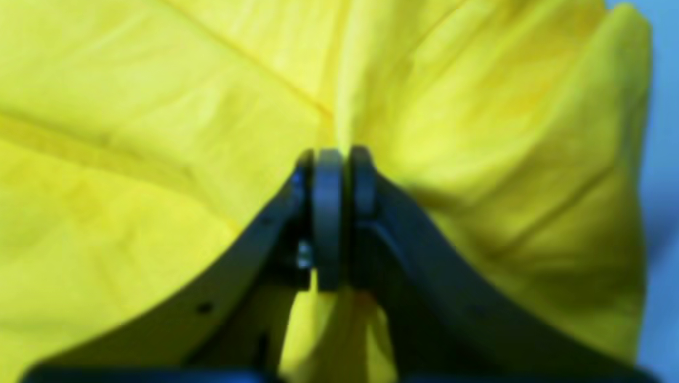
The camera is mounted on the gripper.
**Which is more close to camera, the spot at (389, 201) or the spot at (426, 295)?**
The spot at (426, 295).

**Which of the two, the spot at (136, 357) or the spot at (288, 145), is further from the camera?**
The spot at (288, 145).

**distance camera the spot at (456, 298)
(Unit: meters)**
Approximately 0.06 m.

**what is distance of the spot at (412, 293) to the camera
(Unit: meters)**
Approximately 0.07 m.

**Estimate, in the real 3D scene, the distance from the spot at (412, 293) to the spot at (458, 275). (Unit: meters)**
Approximately 0.01 m.

**Is the camera more than 0.1 m away from the spot at (458, 275)?**
No.

